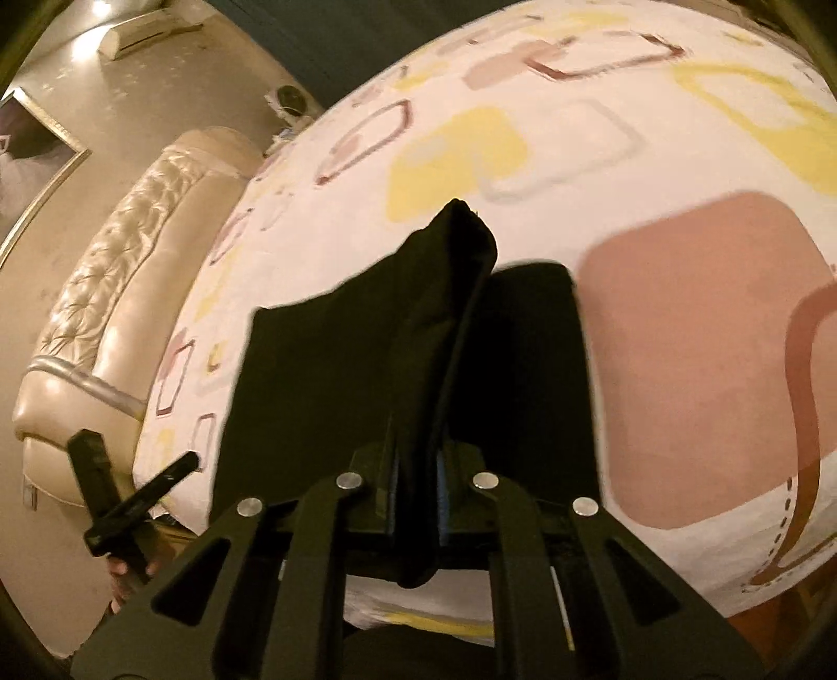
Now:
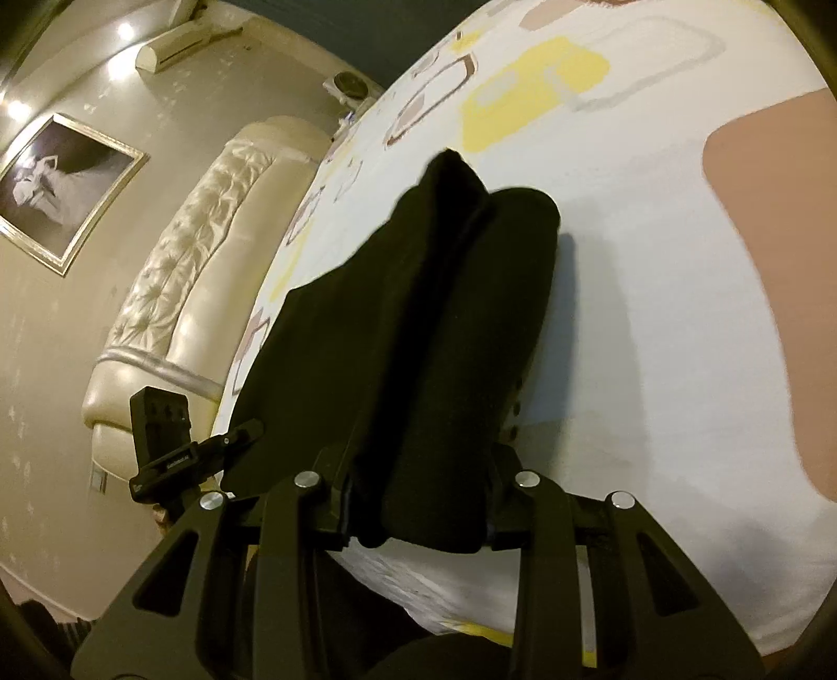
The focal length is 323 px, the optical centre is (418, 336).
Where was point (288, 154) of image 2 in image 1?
[220, 167]
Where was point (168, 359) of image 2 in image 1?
[94, 373]
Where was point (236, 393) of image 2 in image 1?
[161, 411]
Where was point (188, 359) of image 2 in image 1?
[113, 374]
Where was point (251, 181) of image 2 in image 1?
[183, 192]
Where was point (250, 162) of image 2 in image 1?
[184, 172]
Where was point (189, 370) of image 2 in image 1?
[113, 385]
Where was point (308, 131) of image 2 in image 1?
[242, 146]
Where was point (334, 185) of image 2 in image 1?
[262, 211]
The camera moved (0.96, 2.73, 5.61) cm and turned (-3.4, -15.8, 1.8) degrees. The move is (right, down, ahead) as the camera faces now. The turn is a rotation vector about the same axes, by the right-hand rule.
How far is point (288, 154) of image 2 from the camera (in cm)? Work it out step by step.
Same point in image 1: (220, 167)
Lens distortion: too large to triangulate
Depth ≈ 145.4 cm
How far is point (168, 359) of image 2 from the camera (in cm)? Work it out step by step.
Same point in image 1: (94, 373)
Lens distortion: too large to triangulate
Depth ≈ 90.5 cm
